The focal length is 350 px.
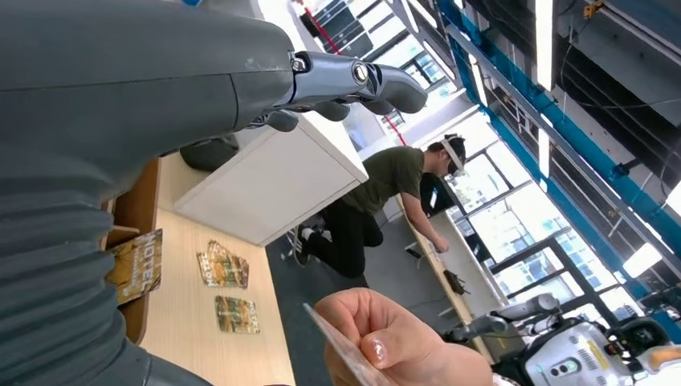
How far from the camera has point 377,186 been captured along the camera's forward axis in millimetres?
2101

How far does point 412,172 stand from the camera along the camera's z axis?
2.05 metres
